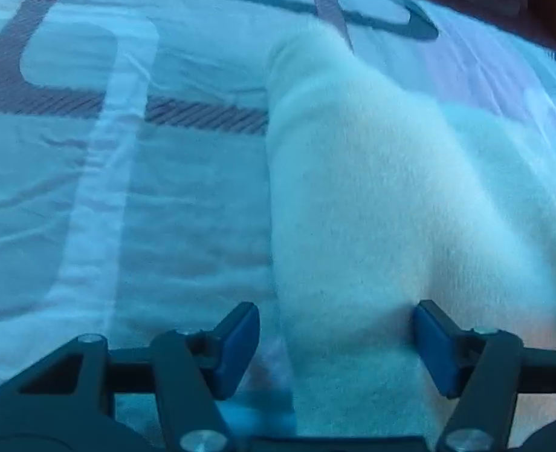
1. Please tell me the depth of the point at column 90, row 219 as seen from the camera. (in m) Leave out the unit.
0.186
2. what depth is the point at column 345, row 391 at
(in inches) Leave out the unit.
5.4
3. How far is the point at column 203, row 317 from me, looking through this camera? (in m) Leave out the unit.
0.174
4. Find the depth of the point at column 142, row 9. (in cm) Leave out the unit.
29.0
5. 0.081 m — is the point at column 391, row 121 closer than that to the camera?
No
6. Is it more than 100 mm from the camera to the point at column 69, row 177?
Yes
